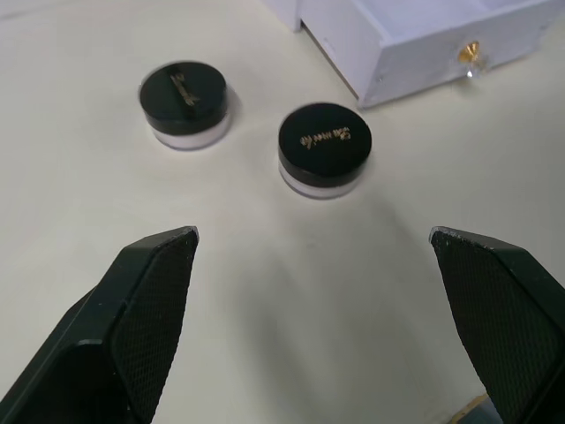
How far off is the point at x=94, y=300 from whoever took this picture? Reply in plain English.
0.061 m from the camera.
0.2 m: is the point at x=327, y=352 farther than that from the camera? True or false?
false
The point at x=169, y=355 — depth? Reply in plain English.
About 0.076 m.
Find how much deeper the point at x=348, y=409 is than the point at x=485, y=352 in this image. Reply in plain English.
It's 0.075 m deeper.
